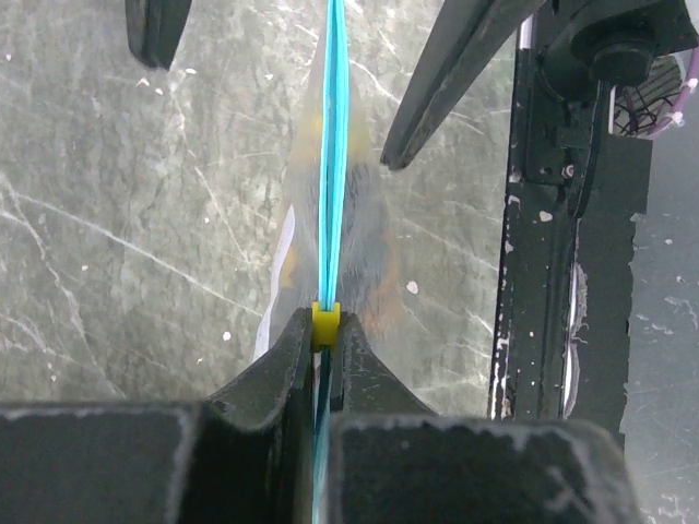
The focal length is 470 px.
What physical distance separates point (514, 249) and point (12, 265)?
0.423 meters

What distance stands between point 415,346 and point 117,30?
372mm

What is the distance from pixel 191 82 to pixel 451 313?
0.974 ft

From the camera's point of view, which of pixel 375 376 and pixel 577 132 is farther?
pixel 577 132

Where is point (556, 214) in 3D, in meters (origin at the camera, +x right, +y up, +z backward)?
(0.179, 0.041, -0.406)

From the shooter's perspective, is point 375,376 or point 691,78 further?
point 691,78

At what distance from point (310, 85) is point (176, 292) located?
0.209 meters

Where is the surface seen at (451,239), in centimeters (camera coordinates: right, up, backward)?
(8.7, 1.9, -40.3)

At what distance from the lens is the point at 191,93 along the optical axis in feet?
1.320

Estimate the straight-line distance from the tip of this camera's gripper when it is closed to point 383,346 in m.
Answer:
0.253

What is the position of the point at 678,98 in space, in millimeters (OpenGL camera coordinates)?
(291, 144, -411)

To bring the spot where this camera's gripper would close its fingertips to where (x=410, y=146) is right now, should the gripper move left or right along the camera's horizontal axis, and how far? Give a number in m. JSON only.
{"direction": "right", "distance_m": 0.021}

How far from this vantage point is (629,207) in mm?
405

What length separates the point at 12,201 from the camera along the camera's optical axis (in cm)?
39.2

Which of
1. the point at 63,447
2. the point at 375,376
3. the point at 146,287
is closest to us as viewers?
the point at 63,447

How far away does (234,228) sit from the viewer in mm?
397

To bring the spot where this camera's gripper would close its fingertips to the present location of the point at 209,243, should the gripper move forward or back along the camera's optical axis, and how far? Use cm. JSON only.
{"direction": "forward", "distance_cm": 24.6}

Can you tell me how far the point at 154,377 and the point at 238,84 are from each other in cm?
25.7

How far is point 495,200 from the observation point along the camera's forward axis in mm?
406

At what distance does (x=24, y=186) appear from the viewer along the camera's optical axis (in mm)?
393

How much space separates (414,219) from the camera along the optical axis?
40.2cm

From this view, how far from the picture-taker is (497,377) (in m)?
0.397

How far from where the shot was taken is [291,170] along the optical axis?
0.398 metres

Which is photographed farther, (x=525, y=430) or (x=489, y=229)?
(x=489, y=229)

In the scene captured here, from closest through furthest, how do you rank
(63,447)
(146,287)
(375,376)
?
(63,447)
(375,376)
(146,287)

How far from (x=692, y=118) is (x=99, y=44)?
1.711 ft

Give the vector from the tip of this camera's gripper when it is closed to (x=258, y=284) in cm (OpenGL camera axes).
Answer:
(-7.0, 0.0, -24.6)
